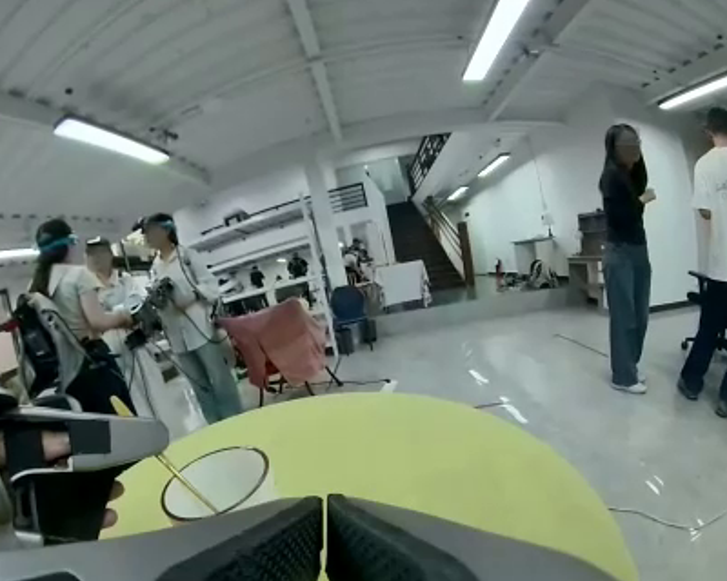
**Question:** does the camera sit more than 0.24 m from the spoon located at (180,483)
**Answer:** no

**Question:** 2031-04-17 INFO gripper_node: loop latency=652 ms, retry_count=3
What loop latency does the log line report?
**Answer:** 652 ms

**Question:** Which one is closer to the lens, the point at (526,334) or the point at (215,178), in this image? Tell me briefly.
**Answer:** The nearer one is the point at (526,334).

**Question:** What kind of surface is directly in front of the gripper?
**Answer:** It is a yellow-green tabletop with a rounded edge.

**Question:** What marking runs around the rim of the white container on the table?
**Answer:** A dark line runs around its rim.

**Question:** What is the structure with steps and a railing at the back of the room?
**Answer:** A staircase

**Question:** depth from camera for the point at (555,418)
(Unit: meters) Tell me briefly.
**Answer:** Somewhere near 1.40 m.

